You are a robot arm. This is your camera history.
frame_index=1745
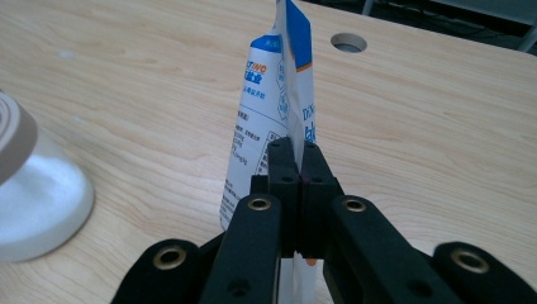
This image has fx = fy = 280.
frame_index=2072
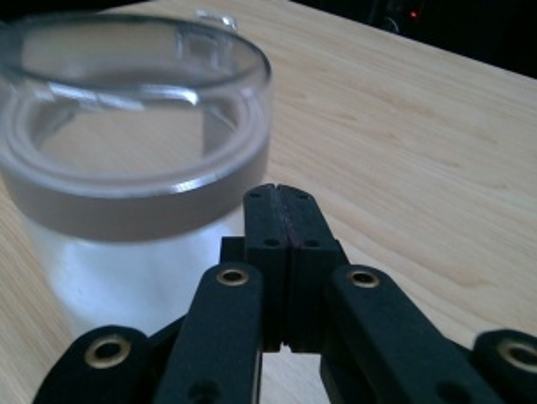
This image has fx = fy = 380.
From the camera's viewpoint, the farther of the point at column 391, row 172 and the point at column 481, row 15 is the point at column 481, row 15.
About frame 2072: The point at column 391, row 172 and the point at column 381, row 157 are 0.6 inches apart.
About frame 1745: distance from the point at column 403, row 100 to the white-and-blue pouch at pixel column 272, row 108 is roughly 9.4 inches
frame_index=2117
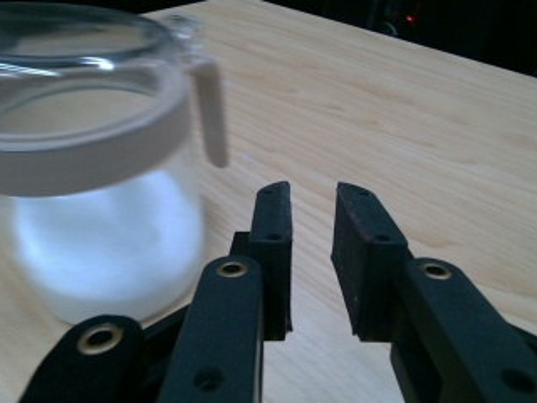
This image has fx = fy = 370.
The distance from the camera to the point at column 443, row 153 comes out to 10.8 inches.
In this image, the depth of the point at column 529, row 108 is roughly 13.5 inches.
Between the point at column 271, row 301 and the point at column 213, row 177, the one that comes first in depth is the point at column 271, row 301.
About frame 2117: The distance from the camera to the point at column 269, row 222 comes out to 3.3 inches.
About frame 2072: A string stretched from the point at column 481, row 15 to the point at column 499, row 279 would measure 60.3 inches.
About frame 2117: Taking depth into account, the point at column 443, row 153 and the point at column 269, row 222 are 9.3 inches apart.
